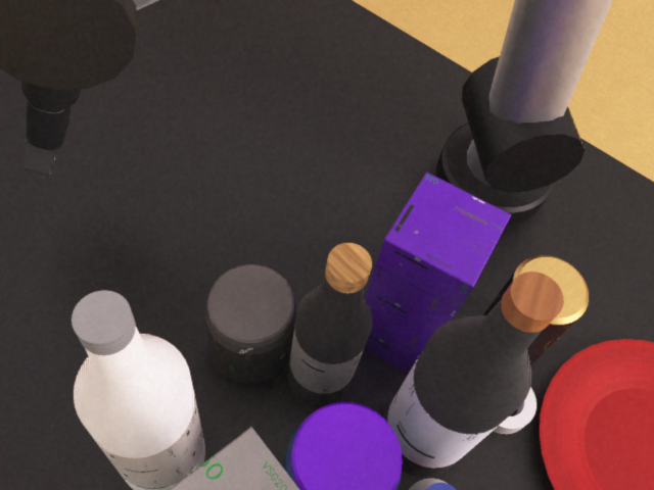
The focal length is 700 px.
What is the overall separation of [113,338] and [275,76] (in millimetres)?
561

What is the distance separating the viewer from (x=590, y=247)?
774 mm

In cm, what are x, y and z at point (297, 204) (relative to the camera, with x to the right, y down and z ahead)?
(-3.2, -4.4, 76.4)

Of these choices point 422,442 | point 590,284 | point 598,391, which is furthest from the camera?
point 590,284

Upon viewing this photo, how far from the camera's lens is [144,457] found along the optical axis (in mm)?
474

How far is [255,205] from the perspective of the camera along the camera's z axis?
758 millimetres

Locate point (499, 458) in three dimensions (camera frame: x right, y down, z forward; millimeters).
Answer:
(158, 197, 649)

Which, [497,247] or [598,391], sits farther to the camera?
[497,247]

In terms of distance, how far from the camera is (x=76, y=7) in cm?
40.6

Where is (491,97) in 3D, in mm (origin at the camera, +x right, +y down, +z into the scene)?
(159, -144, 685)

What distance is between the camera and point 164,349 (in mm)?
448

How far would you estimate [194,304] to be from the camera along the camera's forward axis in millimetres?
694

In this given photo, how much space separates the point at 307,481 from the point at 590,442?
0.320m

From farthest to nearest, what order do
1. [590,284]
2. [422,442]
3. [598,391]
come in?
[590,284], [598,391], [422,442]

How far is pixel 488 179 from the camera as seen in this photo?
2.315 feet

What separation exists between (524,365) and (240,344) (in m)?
0.234

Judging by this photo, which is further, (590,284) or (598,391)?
(590,284)

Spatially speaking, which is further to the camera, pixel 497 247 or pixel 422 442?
pixel 497 247

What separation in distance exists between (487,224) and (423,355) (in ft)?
0.378

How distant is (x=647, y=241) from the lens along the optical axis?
2.578ft

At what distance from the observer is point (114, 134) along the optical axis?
78.7 cm

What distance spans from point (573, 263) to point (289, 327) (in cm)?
34.2

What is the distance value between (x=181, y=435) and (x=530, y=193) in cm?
46.3
